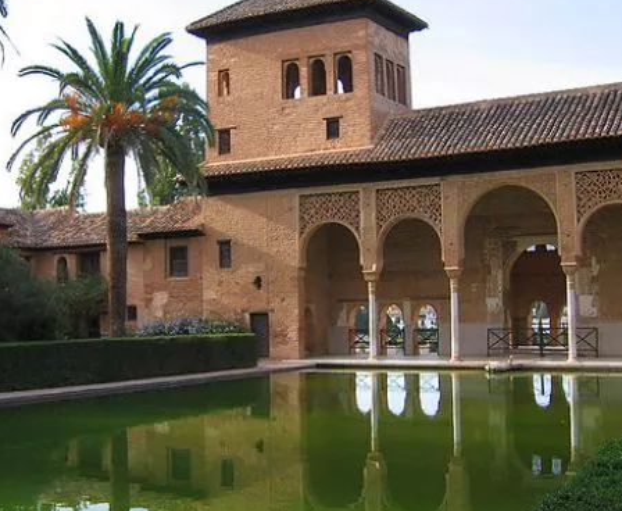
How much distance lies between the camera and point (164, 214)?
33350mm

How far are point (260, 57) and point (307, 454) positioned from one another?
21613mm

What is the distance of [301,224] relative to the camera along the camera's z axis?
2957 cm

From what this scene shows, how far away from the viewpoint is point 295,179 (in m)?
29.7

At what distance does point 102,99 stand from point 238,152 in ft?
26.0

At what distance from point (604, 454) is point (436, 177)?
73.7 feet

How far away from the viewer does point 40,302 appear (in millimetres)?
26841

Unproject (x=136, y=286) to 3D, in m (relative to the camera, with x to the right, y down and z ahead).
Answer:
(-5.70, 1.02, 33.17)

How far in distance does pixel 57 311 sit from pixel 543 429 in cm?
1741

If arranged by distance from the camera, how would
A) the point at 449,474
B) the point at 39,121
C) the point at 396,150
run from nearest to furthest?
the point at 449,474 → the point at 39,121 → the point at 396,150

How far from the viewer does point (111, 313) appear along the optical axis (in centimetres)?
2421

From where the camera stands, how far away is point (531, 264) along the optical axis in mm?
31353

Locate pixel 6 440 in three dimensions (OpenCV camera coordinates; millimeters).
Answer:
(-3819, 2324, 12656)

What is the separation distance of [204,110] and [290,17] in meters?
6.13

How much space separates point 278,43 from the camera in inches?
1217

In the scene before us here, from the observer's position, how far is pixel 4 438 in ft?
42.5

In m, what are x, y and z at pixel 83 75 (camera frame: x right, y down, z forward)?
(-5.43, -4.30, 24.07)

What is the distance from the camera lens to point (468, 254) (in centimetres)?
3016

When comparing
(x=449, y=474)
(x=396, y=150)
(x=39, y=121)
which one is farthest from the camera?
(x=396, y=150)

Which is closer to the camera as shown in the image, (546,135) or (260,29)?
(546,135)

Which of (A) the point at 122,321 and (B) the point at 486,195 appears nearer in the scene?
(A) the point at 122,321

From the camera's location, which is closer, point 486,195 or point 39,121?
point 39,121

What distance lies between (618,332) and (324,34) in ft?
39.0
